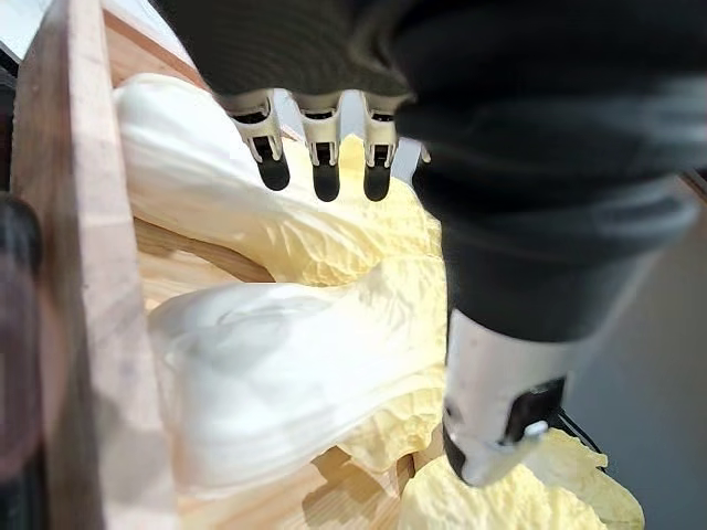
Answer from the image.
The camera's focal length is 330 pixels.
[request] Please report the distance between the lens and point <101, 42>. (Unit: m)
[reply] Roughly 0.104 metres.
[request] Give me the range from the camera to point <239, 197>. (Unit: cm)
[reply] Roughly 21.6 centimetres.
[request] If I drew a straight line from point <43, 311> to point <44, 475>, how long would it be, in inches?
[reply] Roughly 1.9 inches.
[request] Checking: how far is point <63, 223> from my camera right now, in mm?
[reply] Roughly 78 millimetres.
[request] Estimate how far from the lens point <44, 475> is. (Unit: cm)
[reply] Roughly 8.7 centimetres.
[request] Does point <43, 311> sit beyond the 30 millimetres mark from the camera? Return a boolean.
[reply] True
